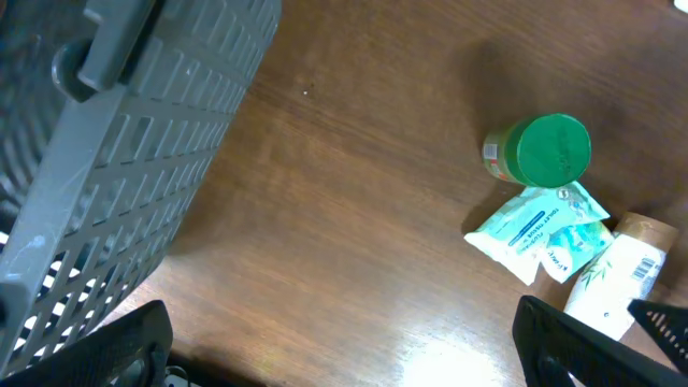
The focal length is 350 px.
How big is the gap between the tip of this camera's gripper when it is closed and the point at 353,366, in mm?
370

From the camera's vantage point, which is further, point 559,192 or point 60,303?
point 559,192

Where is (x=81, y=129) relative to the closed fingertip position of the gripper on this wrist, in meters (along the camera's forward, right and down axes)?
(0.050, -0.110, -0.061)

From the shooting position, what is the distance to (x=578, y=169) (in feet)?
1.006

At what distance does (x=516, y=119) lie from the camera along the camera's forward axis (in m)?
0.383

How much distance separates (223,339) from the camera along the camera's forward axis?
0.417 meters

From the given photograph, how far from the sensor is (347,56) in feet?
1.233

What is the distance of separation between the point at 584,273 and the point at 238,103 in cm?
41.9

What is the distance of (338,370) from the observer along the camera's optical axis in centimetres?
42.2

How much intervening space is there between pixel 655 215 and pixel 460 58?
287 millimetres

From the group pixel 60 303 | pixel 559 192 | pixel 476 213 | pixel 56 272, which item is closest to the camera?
pixel 56 272

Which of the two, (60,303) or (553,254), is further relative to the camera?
(553,254)

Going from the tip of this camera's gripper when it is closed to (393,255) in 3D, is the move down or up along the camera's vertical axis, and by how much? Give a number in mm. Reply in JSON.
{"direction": "down", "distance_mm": 36}

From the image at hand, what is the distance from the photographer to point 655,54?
1.225ft

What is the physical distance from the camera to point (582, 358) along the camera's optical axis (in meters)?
0.069

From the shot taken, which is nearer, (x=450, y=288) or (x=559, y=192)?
(x=559, y=192)

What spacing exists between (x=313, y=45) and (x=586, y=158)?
287 mm

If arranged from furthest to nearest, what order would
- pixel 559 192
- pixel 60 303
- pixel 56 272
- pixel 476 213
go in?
pixel 476 213 > pixel 559 192 > pixel 60 303 > pixel 56 272

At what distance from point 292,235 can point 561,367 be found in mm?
343

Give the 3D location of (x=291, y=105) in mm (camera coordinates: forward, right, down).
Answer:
(382, -59, -97)

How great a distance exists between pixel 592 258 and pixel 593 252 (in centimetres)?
1.5

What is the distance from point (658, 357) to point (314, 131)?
1.607ft

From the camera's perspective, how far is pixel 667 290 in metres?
0.406

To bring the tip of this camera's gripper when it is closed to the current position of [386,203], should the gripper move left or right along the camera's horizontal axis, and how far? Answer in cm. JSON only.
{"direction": "right", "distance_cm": 4.7}

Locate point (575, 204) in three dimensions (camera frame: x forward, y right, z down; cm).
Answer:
(35.8, 23.8, 1.1)

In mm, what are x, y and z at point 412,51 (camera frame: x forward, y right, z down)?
(375, 72, -155)

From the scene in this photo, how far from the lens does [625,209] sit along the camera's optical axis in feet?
1.293
